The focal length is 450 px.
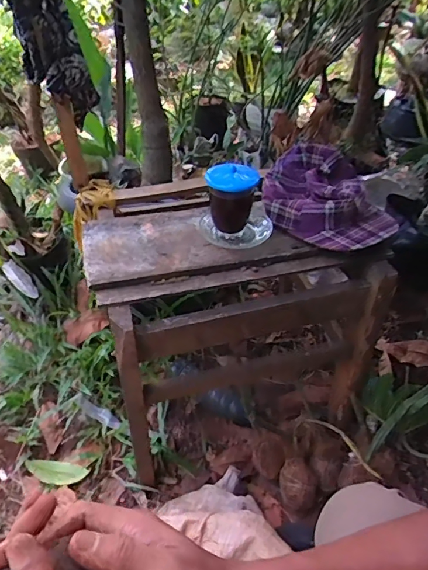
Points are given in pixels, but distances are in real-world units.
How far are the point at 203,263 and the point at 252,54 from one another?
193.8cm

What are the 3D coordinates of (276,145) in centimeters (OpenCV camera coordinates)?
(21.2, -47.1, 149.9)

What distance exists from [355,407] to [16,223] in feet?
3.26

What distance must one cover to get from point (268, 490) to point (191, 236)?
52.8 centimetres

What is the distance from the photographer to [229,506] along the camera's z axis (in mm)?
788

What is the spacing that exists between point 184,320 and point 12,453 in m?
0.55

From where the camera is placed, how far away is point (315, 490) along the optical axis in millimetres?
827

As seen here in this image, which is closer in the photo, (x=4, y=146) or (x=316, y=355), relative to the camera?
(x=316, y=355)

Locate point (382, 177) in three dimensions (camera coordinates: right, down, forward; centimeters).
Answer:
(68.4, -43.7, 180.6)

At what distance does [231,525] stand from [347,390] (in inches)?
12.88

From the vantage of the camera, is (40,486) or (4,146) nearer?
(40,486)

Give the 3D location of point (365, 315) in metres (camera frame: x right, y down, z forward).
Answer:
(0.263, 0.053, 0.774)

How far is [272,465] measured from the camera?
0.88 metres

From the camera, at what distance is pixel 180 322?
0.66 m

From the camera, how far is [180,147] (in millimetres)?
2062

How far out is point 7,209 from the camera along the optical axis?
1.20 meters

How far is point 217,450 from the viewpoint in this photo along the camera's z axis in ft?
3.12

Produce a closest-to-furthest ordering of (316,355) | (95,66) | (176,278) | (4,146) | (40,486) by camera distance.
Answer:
1. (176,278)
2. (316,355)
3. (40,486)
4. (95,66)
5. (4,146)

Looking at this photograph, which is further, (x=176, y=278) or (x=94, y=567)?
(x=176, y=278)

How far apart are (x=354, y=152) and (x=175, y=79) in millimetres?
856

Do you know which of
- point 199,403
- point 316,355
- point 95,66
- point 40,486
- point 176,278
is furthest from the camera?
point 95,66

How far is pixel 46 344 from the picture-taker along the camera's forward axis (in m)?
1.10

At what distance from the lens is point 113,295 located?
644 millimetres
